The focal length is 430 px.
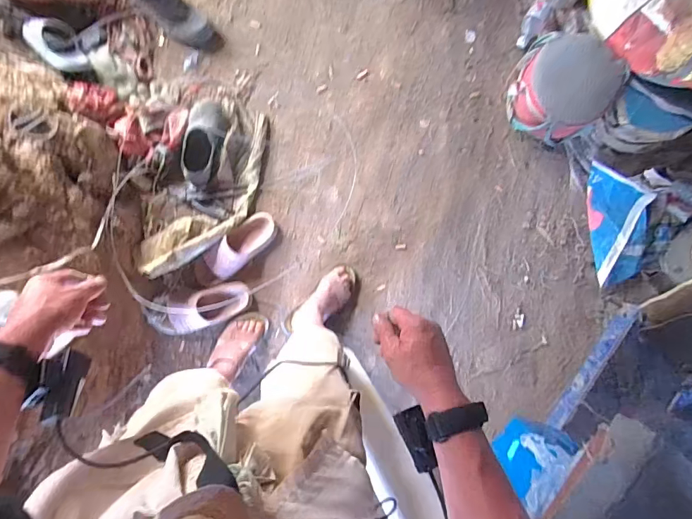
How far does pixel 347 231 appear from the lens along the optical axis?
1.31 meters

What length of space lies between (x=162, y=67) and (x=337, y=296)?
0.86 metres

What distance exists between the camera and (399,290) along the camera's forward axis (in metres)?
1.33

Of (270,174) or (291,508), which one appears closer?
(291,508)

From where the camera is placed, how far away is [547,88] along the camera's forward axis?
3.896ft

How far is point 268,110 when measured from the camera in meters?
1.31

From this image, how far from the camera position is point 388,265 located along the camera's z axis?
4.352 ft

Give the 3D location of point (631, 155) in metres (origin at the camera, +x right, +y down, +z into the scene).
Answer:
(0.855, -0.311, 1.264)

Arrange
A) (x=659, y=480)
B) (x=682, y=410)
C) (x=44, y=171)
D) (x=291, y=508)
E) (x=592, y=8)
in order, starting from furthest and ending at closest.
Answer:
(x=592, y=8) → (x=682, y=410) → (x=44, y=171) → (x=659, y=480) → (x=291, y=508)

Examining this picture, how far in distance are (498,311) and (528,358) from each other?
0.20 metres

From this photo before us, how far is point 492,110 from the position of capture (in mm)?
1342

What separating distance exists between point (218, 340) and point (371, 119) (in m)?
0.81

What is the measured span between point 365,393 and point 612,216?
37.98 inches

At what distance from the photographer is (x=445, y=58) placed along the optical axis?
1.31 metres

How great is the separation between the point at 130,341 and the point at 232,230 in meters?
0.40

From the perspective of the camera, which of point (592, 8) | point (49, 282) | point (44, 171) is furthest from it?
point (592, 8)

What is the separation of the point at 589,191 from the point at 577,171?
7.6cm

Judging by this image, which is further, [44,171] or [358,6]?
[358,6]

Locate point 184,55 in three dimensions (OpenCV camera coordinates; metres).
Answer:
(-0.487, -0.619, 1.307)

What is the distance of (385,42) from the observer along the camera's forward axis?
4.310 ft

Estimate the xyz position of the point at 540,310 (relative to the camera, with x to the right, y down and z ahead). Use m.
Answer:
(0.649, 0.172, 1.404)

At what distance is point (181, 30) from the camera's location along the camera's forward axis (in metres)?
1.29

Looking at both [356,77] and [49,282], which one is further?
[356,77]
